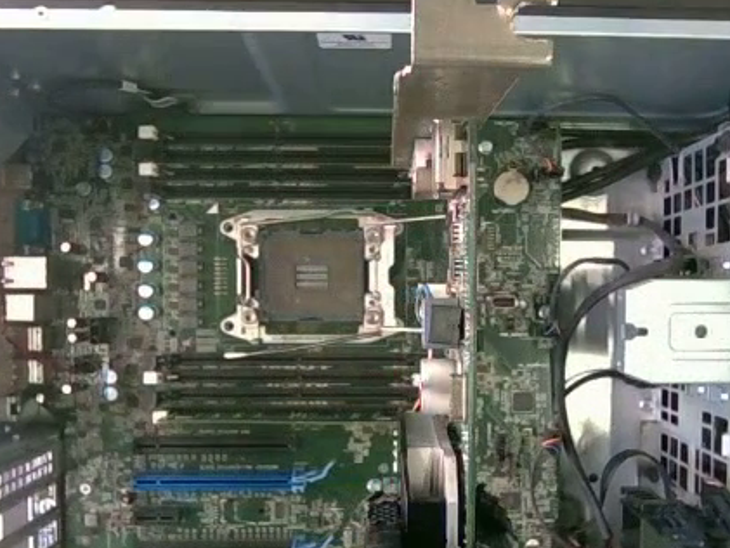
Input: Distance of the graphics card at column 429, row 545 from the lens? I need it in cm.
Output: Approximately 12.9 centimeters.
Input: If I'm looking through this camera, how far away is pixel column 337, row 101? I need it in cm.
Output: I'd say 37.2 centimeters.
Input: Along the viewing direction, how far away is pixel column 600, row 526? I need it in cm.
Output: Pixel column 600, row 526 sits about 35.9 centimeters away.
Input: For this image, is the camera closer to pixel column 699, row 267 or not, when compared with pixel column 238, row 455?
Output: Yes.
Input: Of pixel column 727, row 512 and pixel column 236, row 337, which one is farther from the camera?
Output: It would be pixel column 236, row 337.
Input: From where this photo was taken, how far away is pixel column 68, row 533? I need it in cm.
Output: Around 39.2 centimeters.
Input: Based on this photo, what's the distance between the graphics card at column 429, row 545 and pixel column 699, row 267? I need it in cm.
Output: The distance is about 26.4 centimeters.
